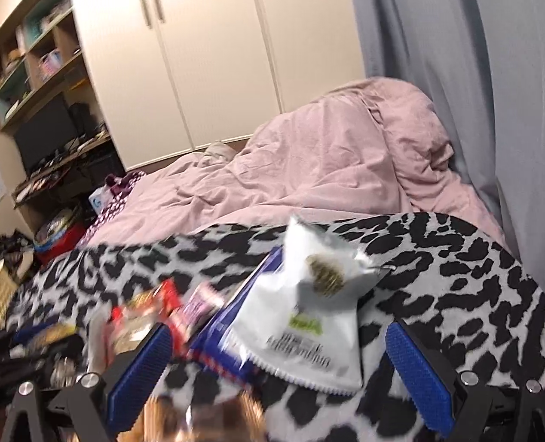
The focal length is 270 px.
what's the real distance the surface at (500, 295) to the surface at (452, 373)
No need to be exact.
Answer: 0.15 m
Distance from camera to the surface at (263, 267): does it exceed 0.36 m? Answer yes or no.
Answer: no
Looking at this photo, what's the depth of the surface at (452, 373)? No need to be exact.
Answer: 0.06 m
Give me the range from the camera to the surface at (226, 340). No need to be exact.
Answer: 0.15 m
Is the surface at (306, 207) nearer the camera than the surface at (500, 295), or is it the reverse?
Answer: the surface at (500, 295)
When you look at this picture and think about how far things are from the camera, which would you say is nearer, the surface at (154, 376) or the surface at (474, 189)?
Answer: the surface at (154, 376)
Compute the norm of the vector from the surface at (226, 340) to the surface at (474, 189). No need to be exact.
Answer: 0.64 m
